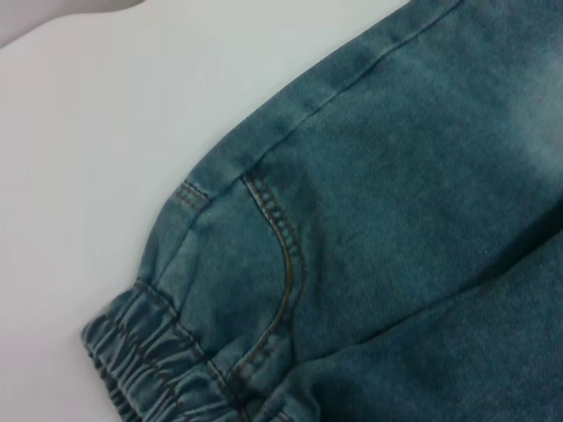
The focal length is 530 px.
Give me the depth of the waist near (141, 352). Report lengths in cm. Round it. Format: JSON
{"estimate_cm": 27}

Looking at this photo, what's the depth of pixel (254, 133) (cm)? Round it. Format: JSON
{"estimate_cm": 30}

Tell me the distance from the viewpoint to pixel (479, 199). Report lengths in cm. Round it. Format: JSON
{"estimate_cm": 28}

